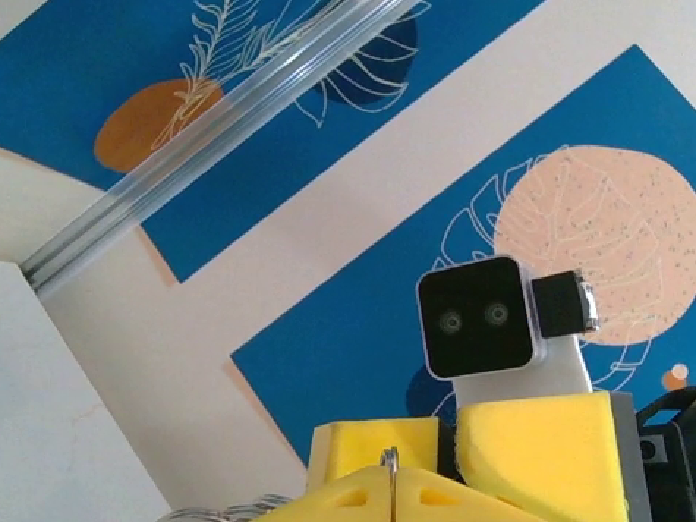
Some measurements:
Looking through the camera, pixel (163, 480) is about 69.8cm away.
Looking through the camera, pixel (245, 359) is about 70.4cm away.
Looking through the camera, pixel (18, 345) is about 60.3cm away.
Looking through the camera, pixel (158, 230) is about 75.1cm away.
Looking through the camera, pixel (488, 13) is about 71.2cm away.
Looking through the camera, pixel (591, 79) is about 67.7cm away.
